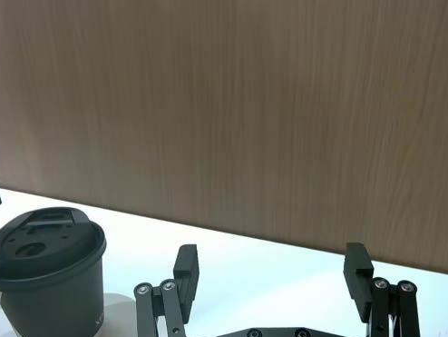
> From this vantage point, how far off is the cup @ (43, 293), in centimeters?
It's about 24.7 centimeters away.
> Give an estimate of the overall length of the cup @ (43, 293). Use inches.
It comes to about 4.7 inches.
